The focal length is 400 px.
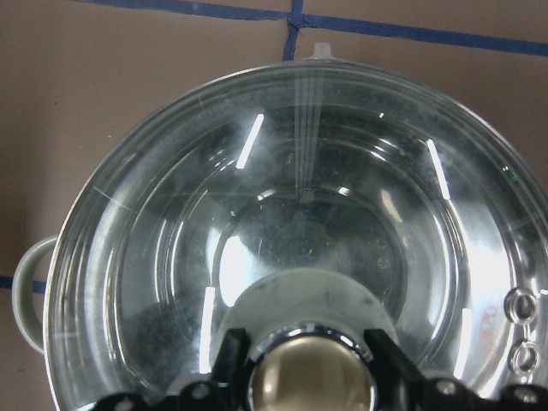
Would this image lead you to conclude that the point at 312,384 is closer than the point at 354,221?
Yes

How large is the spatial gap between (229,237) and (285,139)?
8.4 centimetres

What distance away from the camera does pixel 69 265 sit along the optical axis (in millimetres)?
182

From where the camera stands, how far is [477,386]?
0.215 m

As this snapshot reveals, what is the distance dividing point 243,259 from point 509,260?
0.160 meters

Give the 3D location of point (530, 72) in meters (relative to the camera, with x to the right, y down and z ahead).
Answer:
(0.195, -0.102, 0.303)

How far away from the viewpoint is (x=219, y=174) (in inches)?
8.93

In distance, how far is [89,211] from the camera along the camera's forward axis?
0.181 metres

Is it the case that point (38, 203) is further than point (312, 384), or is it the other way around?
point (38, 203)

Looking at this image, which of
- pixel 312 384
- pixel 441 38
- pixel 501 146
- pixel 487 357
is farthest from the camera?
pixel 441 38

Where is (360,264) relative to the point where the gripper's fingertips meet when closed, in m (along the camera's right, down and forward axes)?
(0.049, -0.016, 0.125)

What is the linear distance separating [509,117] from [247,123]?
22.4 centimetres

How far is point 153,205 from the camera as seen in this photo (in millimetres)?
200

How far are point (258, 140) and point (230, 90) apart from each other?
3.9 cm

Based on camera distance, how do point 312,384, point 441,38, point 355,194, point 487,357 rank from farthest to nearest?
point 441,38 > point 355,194 > point 487,357 > point 312,384

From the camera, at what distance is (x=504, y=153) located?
0.176 m

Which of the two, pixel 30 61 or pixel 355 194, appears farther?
pixel 30 61

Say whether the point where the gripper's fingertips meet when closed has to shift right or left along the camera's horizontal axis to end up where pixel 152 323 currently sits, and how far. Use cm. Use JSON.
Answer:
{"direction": "left", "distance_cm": 7.9}

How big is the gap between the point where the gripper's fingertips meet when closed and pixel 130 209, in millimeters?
104

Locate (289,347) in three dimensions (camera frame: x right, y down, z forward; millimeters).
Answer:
(4, 45, 126)

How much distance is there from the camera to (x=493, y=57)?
30.3 centimetres

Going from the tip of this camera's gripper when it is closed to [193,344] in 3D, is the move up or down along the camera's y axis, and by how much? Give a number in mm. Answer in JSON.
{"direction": "down", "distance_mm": 26}

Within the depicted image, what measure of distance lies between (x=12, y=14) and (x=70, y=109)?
0.089m

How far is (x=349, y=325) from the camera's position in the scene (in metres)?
0.138

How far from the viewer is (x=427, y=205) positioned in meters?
0.237

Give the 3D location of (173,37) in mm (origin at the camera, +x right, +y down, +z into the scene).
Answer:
(-80, -132, 311)

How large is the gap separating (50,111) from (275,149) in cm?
20.6
